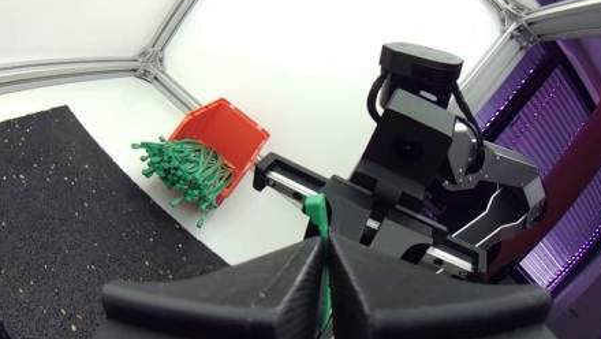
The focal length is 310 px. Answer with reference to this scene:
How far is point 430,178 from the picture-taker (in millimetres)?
174

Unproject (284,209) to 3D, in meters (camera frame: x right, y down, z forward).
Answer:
(-0.039, 0.098, 0.753)

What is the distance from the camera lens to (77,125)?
0.429 meters

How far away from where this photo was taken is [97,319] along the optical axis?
0.247m

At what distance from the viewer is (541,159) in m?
2.187

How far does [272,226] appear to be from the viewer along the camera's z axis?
655 millimetres

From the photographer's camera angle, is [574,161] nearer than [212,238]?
No

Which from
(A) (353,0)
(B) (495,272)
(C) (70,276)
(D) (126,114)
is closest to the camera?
(C) (70,276)

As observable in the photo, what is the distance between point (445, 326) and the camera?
0.115 feet

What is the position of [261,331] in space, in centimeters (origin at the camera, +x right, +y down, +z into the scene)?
(-0.6, 2.2, 3.8)

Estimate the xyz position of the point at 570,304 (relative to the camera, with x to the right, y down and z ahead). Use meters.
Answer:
(3.104, 1.643, 2.327)

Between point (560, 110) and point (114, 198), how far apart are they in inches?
124.02

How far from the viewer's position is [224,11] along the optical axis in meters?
0.723

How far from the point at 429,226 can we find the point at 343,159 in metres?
0.628

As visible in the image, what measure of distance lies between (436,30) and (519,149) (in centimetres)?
221.2

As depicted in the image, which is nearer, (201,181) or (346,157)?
(201,181)

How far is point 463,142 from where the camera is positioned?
25.8 cm

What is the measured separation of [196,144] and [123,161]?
0.149 metres

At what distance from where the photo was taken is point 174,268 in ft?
1.257

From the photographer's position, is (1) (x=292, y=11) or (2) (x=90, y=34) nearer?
(2) (x=90, y=34)

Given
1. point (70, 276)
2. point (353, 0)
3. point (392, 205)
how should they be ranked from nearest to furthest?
point (392, 205), point (70, 276), point (353, 0)

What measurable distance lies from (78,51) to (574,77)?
329.3 cm

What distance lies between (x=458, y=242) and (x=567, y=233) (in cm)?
349.8
